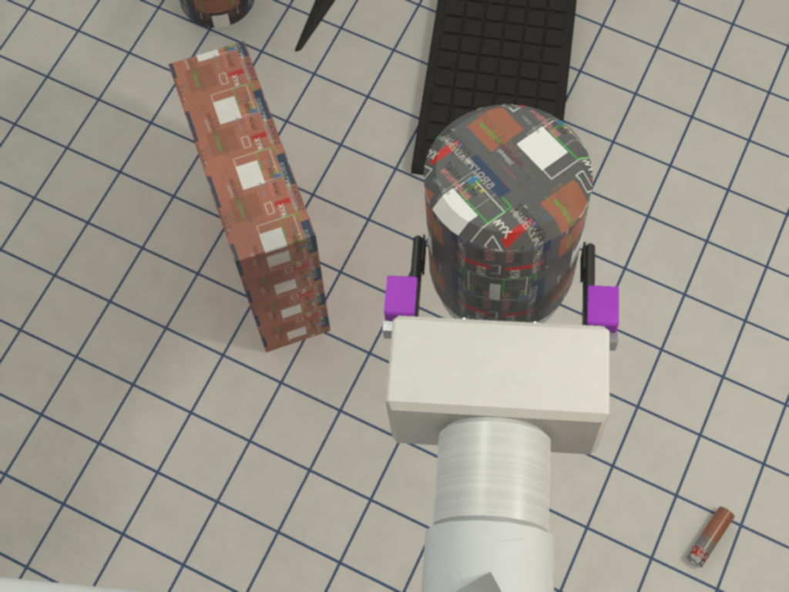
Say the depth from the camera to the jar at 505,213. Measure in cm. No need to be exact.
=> 52 centimeters
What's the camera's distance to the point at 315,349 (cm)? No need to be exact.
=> 96 centimeters
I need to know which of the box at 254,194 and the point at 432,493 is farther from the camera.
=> The point at 432,493
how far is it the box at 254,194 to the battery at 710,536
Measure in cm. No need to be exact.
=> 45 centimeters
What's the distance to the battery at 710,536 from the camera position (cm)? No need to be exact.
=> 89 centimeters
